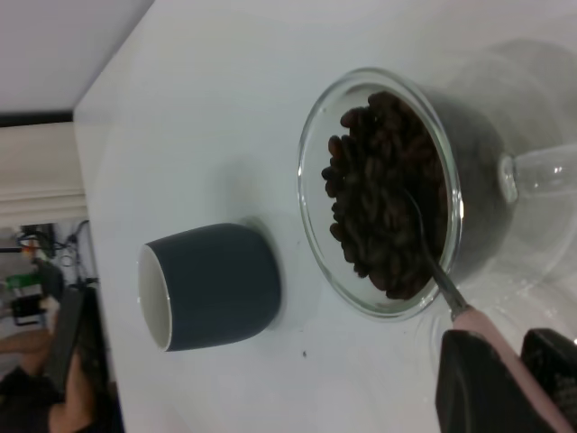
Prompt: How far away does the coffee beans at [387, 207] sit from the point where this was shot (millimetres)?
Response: 209 millimetres

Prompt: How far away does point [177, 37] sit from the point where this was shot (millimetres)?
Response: 533 millimetres

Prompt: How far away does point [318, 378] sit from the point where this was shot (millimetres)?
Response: 397 millimetres

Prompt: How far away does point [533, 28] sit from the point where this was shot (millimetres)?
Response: 223 millimetres

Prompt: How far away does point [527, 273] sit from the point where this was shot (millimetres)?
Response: 238 millimetres

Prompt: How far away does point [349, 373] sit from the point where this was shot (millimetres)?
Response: 362 millimetres

